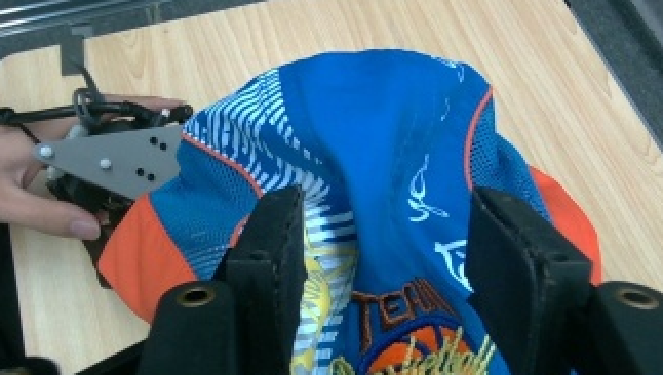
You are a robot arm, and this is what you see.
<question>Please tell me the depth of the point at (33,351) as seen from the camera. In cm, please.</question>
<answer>34.1cm.</answer>
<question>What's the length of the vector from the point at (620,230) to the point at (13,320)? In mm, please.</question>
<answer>551mm.</answer>
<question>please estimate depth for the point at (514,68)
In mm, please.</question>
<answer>470mm.</answer>
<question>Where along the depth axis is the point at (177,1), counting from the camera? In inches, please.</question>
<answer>50.1in.</answer>
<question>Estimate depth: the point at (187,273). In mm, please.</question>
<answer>153mm.</answer>
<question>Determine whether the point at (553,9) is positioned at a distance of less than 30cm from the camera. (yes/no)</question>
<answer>No.</answer>
